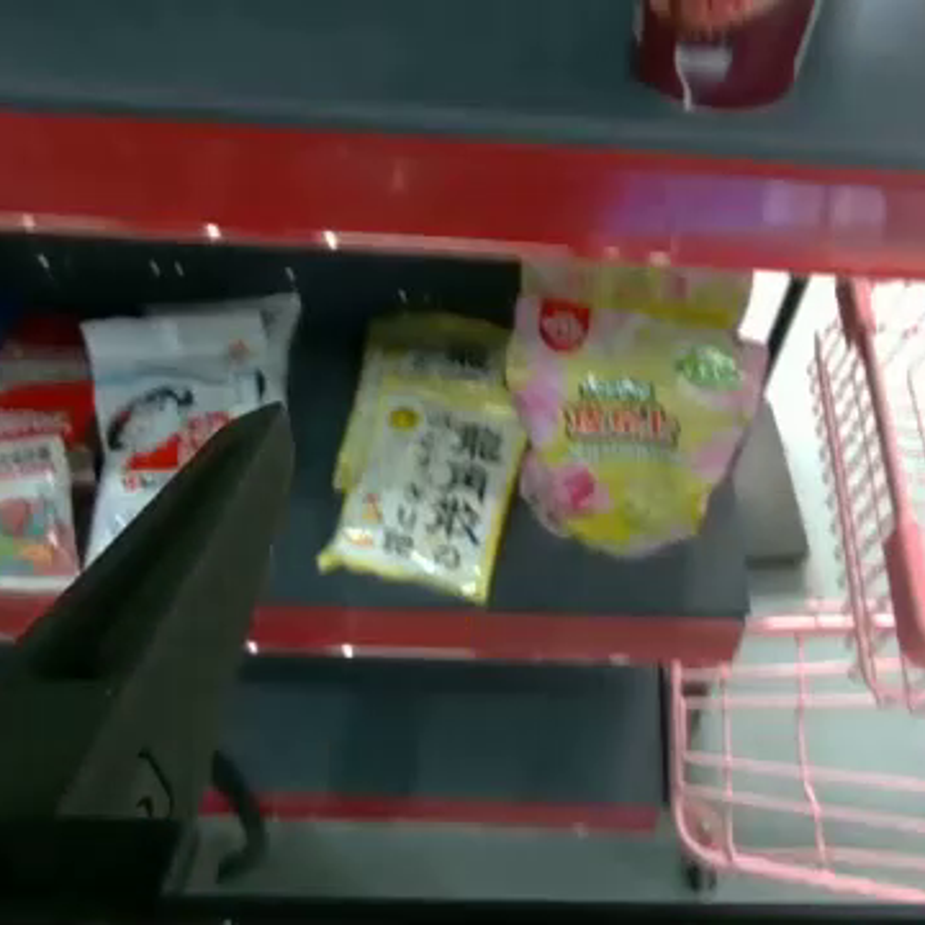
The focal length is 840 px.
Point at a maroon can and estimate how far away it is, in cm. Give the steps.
Pixel: (715, 47)
Edges: (635, 53), (802, 53)
Span in the image = 802 - 635 = 167 px
Actual span ≈ 5.9 cm
Distance from the camera = focal length * actual span / span in the image = 840 * 5.9 / 167 = 29.7 cm
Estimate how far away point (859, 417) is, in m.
0.537
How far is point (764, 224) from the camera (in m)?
0.311
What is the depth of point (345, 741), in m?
0.962
